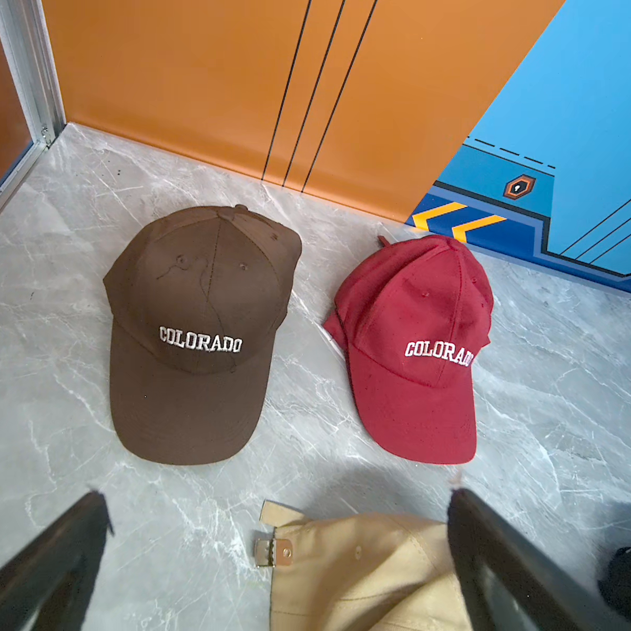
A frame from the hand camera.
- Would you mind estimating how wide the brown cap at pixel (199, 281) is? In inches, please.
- 6.6 in
